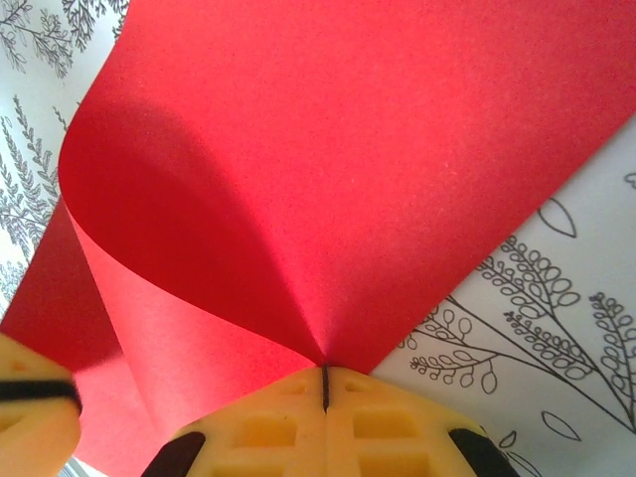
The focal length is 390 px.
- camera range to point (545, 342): 6 centimetres
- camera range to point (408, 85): 6 centimetres
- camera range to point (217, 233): 9 centimetres
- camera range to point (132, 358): 11 centimetres
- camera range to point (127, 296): 10 centimetres
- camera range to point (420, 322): 7 centimetres
